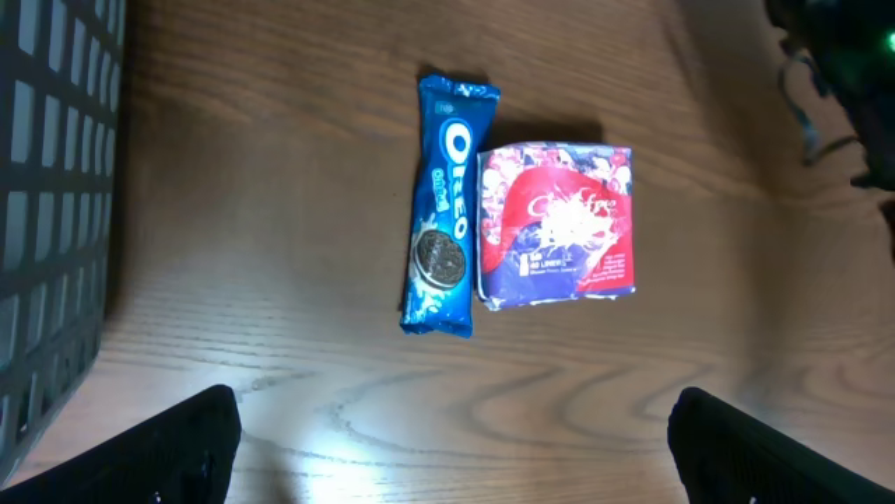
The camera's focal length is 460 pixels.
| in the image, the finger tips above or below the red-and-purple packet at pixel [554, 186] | below |
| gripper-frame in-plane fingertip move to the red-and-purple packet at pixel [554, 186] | 8 cm right and 3 cm down |
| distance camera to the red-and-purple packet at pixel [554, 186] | 34 cm |
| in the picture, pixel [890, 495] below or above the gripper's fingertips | below |
